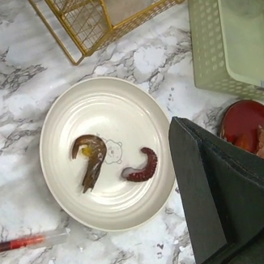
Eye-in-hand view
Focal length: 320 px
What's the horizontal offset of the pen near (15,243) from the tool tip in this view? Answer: left by 81 millimeters
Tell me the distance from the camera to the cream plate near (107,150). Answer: roughly 434 millimeters
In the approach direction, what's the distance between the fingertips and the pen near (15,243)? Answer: roughly 9 millimeters
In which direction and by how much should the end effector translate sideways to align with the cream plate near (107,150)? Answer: right by 26 millimeters
